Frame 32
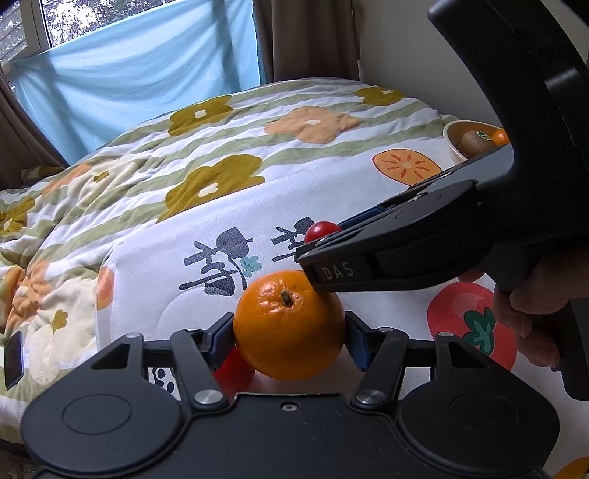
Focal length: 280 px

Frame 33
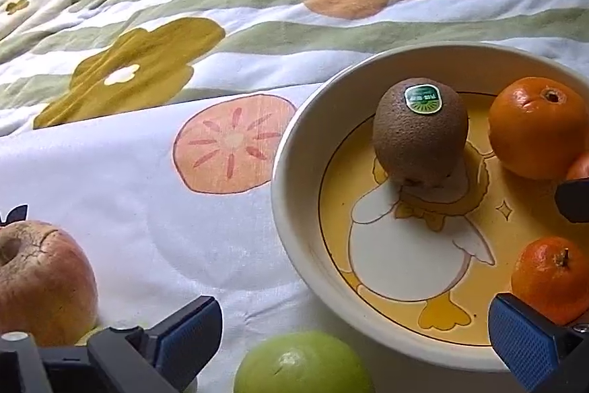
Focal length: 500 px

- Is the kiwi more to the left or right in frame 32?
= right
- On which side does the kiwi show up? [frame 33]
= right
